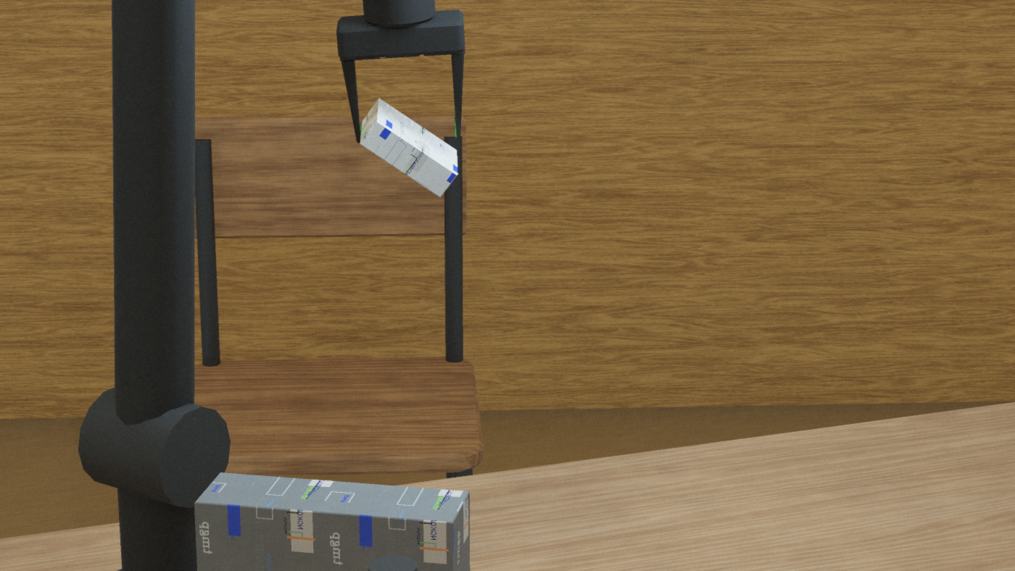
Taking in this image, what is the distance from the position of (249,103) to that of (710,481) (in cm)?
232.7

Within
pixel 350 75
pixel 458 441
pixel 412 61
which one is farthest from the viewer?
pixel 412 61

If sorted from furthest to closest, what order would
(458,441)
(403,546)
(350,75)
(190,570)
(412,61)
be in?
(412,61), (458,441), (350,75), (190,570), (403,546)

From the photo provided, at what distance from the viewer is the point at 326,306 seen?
428.4 centimetres

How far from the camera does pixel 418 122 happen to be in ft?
10.365

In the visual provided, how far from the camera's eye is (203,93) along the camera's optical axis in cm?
413.9

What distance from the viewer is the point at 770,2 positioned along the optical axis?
13.612 feet

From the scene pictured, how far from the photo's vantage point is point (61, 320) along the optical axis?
13.980ft

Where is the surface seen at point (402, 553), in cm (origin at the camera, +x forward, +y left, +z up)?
(149.8, 7.5, -19.3)

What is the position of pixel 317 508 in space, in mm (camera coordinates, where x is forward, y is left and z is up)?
(1507, 138, -161)

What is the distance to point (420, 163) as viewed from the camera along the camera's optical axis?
1848 mm

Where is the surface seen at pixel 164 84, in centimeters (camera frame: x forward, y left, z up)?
(156.5, 25.8, 15.1)

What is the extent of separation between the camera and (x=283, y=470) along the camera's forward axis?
9.468ft

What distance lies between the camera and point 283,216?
10.468ft

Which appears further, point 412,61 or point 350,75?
point 412,61

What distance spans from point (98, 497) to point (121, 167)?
7.973 ft

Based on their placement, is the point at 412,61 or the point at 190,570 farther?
the point at 412,61

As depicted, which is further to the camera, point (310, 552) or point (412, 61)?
point (412, 61)

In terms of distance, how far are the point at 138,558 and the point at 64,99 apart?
2601 mm

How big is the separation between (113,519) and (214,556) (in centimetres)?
235.7

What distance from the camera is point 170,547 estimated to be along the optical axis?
1.660 m

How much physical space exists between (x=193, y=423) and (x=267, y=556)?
0.160 m

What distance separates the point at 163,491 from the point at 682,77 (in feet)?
8.871
